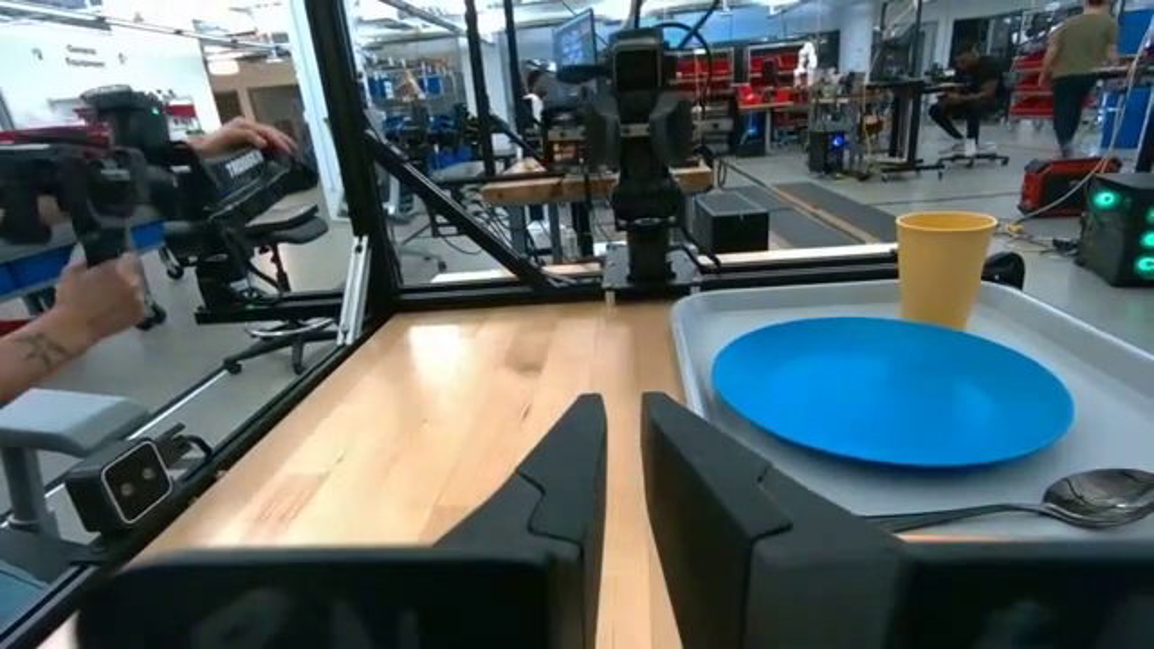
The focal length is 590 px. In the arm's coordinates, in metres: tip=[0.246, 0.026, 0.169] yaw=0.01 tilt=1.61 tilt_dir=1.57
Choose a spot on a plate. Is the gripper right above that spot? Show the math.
Plate: pixel (893, 386)
Where the gripper would land: below the picture
Error right in the picture: about 0.235 m
Error up in the picture: about 0.340 m
Picture right, in the arm's axes = (cos(yaw), sin(yaw)) = (cos(0.01), sin(0.01)) = (1.000, 0.010)
Picture up, in the arm's axes = (-sin(yaw), cos(yaw)) = (-0.010, 1.000)
Move = error right * picture right + error up * picture up = 0.235 * (1.000, 0.010) + 0.340 * (-0.010, 1.000) = (0.232, 0.342) m
Goal = tip + move = (0.246, 0.026) + (0.232, 0.342) = (0.478, 0.368) m
Length of the move = sqrt(0.232^2 + 0.342^2) = 0.413 m
Lined up (within 0.02 m)? 0.413 >= 0.02, so no
